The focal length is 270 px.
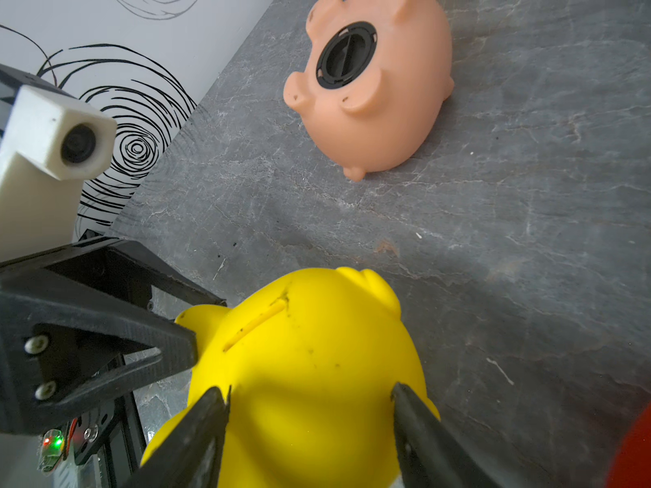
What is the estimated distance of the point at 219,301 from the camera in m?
0.155

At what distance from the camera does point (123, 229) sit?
0.450 metres

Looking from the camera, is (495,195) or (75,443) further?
(75,443)

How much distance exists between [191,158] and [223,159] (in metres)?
0.088

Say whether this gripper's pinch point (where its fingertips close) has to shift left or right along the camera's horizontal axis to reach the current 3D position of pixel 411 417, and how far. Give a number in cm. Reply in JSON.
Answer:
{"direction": "right", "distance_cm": 3.1}

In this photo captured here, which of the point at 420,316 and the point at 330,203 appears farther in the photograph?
the point at 330,203

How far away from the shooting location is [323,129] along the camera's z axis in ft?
0.626

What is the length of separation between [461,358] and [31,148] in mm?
235

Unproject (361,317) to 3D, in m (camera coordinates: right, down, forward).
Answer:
(0.014, 0.027, 0.108)

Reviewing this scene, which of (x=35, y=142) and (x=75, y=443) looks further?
(x=75, y=443)

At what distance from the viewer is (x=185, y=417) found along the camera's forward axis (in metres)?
0.075

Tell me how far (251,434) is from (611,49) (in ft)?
0.999

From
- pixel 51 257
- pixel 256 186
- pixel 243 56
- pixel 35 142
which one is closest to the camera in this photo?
pixel 35 142

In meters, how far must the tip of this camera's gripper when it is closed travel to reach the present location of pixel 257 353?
0.023

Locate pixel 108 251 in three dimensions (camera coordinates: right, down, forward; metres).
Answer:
(-0.128, 0.004, 0.152)

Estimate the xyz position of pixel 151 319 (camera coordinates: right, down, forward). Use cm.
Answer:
(-7.8, 3.1, 11.7)

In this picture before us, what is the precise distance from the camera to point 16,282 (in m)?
0.101

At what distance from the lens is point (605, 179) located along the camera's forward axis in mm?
172

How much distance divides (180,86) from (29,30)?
214mm

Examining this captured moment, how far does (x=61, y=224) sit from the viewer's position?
14.0 centimetres

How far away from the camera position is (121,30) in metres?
0.441

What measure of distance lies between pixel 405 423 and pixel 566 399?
0.115m

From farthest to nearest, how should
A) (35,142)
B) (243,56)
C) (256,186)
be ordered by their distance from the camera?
1. (243,56)
2. (256,186)
3. (35,142)

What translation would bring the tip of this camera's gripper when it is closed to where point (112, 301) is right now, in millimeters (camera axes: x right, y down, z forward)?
(-88, -26, 19)

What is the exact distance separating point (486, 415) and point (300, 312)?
0.125 metres

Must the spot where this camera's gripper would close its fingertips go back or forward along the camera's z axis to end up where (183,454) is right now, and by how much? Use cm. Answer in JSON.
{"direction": "back", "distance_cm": 3.2}

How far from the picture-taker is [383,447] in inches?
3.69
